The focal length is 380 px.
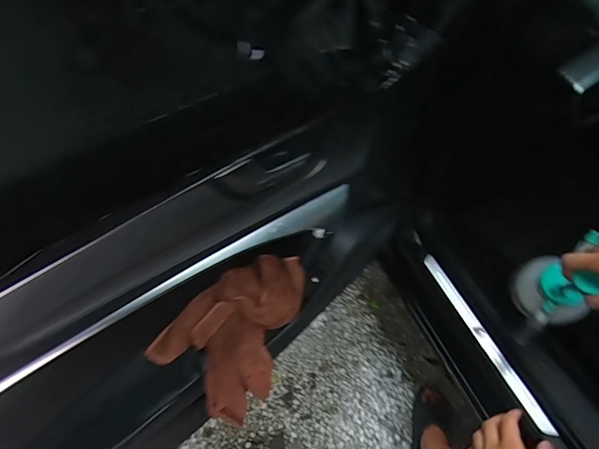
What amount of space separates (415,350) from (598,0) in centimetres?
99.5

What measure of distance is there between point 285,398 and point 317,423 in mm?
119

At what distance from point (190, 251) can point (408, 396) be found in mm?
950

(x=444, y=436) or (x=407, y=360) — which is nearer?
(x=444, y=436)

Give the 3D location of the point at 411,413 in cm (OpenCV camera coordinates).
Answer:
(31.9, 54.1, 108.4)

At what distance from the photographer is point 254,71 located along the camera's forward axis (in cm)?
37.2

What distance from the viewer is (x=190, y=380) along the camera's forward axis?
0.53 metres

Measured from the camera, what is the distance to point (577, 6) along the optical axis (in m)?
0.53

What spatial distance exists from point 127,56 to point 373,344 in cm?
111.1

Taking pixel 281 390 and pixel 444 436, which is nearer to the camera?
pixel 444 436

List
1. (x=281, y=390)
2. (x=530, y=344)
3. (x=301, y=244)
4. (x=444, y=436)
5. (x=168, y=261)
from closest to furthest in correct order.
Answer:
1. (x=168, y=261)
2. (x=301, y=244)
3. (x=530, y=344)
4. (x=444, y=436)
5. (x=281, y=390)

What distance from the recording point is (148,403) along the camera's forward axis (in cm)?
51.9

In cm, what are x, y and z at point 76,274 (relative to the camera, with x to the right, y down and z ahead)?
(-20.9, 4.7, 35.4)

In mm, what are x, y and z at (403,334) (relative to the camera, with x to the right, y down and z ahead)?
(340, 357, 1235)

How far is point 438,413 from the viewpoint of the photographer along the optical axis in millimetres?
1026

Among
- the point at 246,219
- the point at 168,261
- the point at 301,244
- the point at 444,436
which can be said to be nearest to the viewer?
the point at 168,261

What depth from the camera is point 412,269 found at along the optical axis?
1111 mm

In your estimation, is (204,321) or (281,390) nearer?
(204,321)

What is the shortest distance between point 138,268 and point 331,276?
1.129 feet

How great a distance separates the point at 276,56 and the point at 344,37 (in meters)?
0.08

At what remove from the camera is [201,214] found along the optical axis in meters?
0.41

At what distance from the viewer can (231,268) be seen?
0.55 meters

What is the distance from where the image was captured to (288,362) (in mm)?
1207
